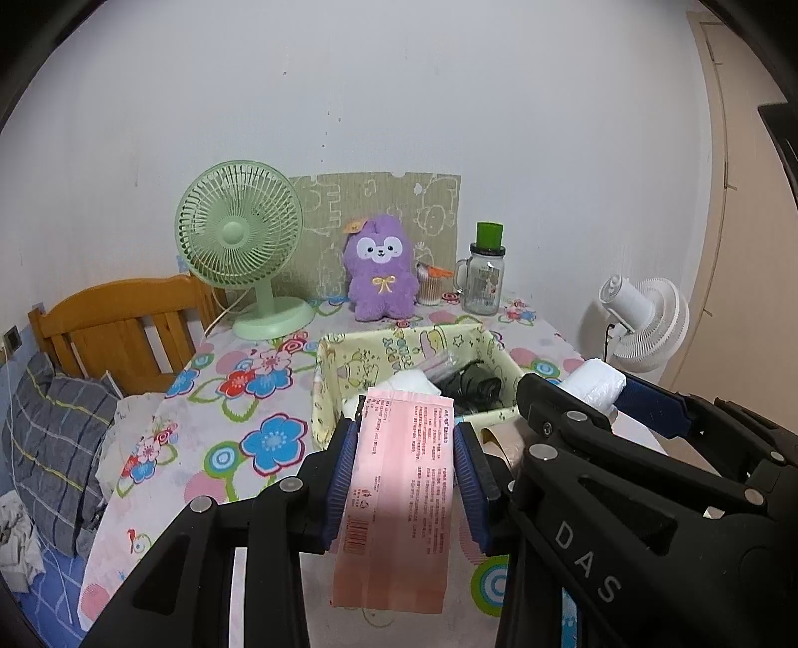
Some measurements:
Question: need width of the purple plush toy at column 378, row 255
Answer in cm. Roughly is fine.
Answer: 12 centimetres

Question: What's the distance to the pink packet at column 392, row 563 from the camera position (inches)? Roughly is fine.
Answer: 3 inches

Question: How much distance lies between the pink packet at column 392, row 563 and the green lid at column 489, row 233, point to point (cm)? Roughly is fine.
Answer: 57 centimetres

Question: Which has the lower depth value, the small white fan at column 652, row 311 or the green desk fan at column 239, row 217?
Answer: the green desk fan

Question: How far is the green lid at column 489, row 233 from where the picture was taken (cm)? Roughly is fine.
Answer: 54 centimetres

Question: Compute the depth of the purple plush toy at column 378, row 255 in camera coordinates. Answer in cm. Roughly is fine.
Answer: 57 centimetres

